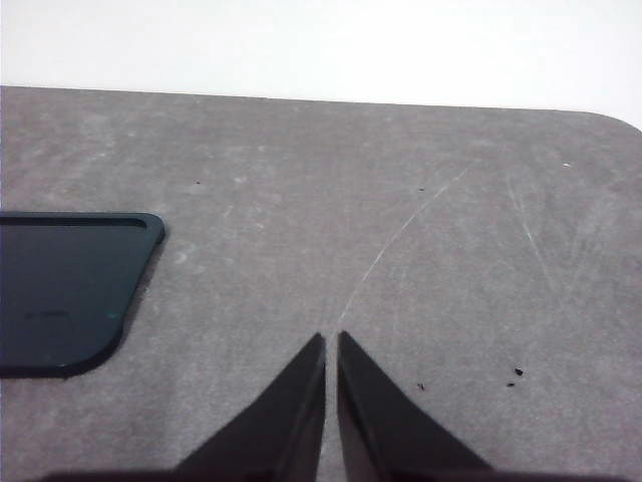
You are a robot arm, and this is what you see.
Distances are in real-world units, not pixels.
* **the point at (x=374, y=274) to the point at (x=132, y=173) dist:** 10.7 inches.
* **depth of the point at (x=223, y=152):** 20.1 inches.
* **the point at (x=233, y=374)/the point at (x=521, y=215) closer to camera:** The point at (x=233, y=374).
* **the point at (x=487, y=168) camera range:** 20.4 inches.
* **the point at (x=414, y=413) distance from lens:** 3.2 inches.
